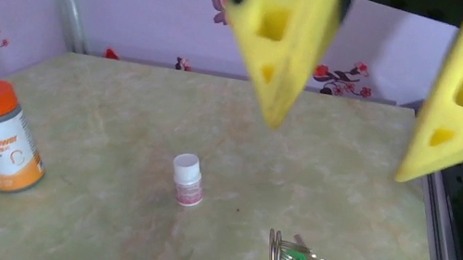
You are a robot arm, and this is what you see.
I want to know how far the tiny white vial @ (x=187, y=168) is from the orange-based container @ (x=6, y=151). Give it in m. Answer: 0.184 m
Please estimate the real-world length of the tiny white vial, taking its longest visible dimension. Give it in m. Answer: 0.056 m
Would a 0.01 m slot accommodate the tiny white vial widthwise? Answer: no
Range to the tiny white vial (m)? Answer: 0.366 m
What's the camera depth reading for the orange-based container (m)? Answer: 0.363 m
